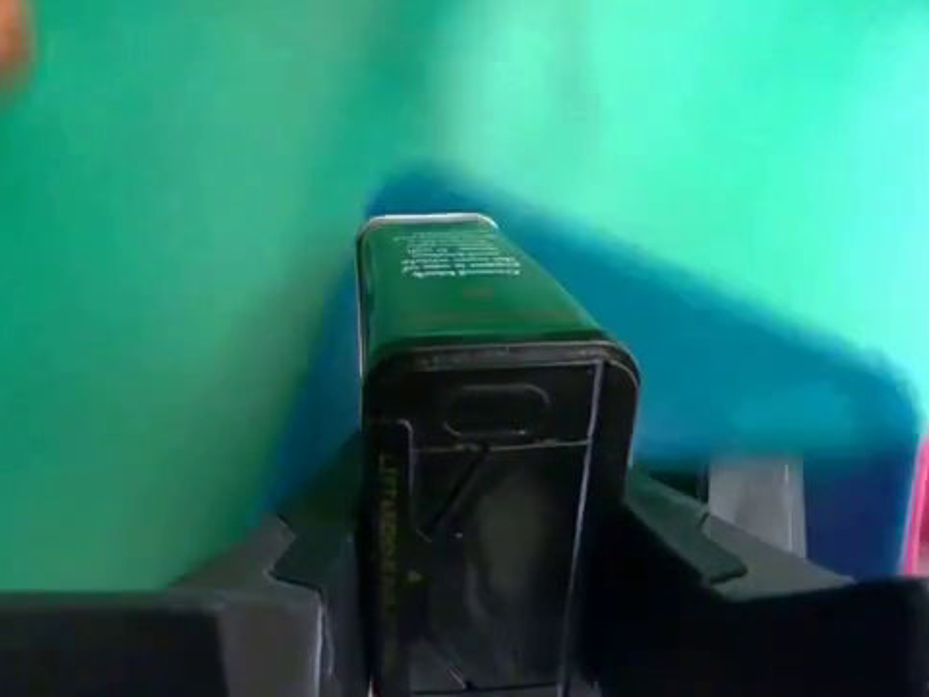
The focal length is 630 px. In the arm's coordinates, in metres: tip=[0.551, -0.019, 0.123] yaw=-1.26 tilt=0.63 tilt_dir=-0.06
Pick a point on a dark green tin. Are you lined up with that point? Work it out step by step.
Dark green tin: pixel (482, 417)
Going straight down, the gripper lands at: (466, 458)
Offset right in the image ≈ -0.012 m (measured in the arm's xy plane; from this camera angle, the point appears right of the landing spot)
Offset up in the image ≈ 0.003 m
Image right, in the arm's axes = (cos(yaw), sin(yaw)) = (cos(-1.26), sin(-1.26)) = (0.306, -0.952)
Image up, in the arm's axes = (-sin(yaw), cos(yaw)) = (0.952, 0.306)
Move = offset right * image right + offset up * image up = -0.012 * (0.306, -0.952) + 0.003 * (0.952, 0.306) = (-0.001, 0.012) m
New position = tip + move = (0.551, -0.019) + (-0.001, 0.012) = (0.550, -0.007) m
Length of the move = sqrt((-0.001)^2 + 0.012^2) = 0.012 m
Lined up (within 0.02 m)? 0.012 < 0.02, so yes
